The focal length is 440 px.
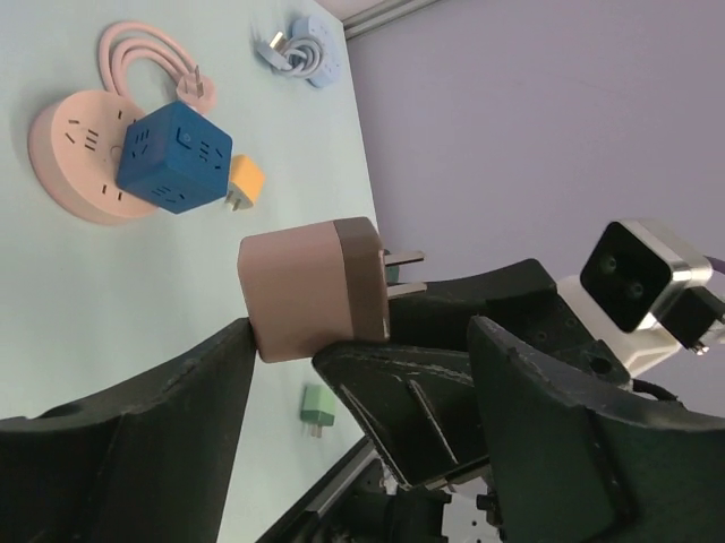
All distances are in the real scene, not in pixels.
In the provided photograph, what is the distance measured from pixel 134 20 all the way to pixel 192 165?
0.601 ft

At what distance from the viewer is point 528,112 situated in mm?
729

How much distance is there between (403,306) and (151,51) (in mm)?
378

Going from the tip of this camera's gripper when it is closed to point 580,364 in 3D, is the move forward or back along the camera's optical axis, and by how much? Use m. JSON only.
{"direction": "forward", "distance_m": 0.025}

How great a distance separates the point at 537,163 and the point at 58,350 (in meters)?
0.700

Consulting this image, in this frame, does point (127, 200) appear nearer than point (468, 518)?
Yes

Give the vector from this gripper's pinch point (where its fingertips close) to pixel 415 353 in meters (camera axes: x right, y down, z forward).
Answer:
(0.019, 0.010, 0.005)

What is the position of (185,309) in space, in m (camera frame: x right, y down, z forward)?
(-0.170, 0.032, 0.413)

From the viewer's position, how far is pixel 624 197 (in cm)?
68.7

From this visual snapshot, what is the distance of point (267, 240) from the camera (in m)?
0.143

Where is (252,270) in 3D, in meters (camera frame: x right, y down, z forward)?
(-0.035, -0.001, 0.136)

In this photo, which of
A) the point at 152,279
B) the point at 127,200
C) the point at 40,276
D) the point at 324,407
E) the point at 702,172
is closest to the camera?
the point at 40,276

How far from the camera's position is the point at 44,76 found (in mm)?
327

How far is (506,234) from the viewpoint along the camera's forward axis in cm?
77.2

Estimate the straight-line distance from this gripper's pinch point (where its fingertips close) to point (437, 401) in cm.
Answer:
4.4

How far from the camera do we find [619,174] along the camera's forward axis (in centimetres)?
68.7

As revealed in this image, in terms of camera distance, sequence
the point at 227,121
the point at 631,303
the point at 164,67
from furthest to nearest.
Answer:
the point at 227,121 > the point at 164,67 > the point at 631,303

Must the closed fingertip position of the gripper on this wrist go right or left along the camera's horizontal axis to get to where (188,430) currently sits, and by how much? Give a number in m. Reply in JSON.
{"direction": "left", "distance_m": 0.036}

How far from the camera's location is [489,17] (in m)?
0.732

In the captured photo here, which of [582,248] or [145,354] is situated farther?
[582,248]

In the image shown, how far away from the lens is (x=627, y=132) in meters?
0.673

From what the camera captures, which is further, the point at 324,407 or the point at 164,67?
the point at 324,407

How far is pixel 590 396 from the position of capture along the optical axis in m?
0.080

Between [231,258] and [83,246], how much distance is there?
15.7cm

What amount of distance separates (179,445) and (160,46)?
44.4 cm

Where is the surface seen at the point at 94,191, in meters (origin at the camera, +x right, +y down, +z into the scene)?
(-0.200, -0.061, 0.323)
